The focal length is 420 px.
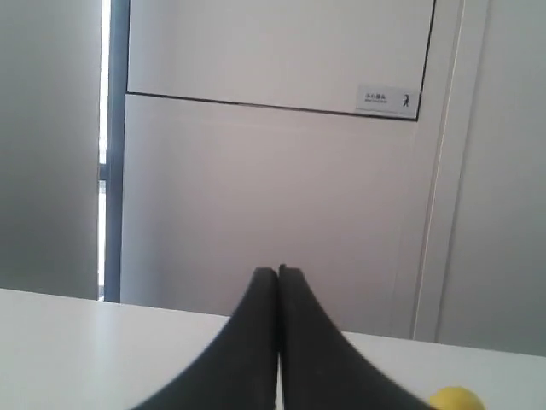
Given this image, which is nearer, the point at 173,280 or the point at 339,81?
the point at 339,81

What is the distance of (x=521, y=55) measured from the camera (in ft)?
2.893

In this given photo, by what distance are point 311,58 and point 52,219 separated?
0.700 m

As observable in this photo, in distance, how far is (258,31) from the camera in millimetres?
925

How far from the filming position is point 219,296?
40.65 inches

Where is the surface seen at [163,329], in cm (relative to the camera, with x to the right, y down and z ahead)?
(-17.7, 23.3, 68.7)

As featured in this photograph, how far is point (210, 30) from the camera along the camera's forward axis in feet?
3.064

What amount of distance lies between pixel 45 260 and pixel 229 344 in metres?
1.079

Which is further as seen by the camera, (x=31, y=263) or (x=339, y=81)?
(x=31, y=263)

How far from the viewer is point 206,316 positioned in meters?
0.739

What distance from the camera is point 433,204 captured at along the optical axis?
0.950 meters

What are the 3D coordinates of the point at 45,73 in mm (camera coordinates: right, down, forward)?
(-499, -247, 935)

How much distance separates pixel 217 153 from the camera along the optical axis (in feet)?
3.212

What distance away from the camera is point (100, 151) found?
3.122 ft

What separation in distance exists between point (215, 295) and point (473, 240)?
61.7 cm

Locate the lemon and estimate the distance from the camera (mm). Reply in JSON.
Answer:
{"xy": [454, 398], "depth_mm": 475}

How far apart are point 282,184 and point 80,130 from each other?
47.1 cm
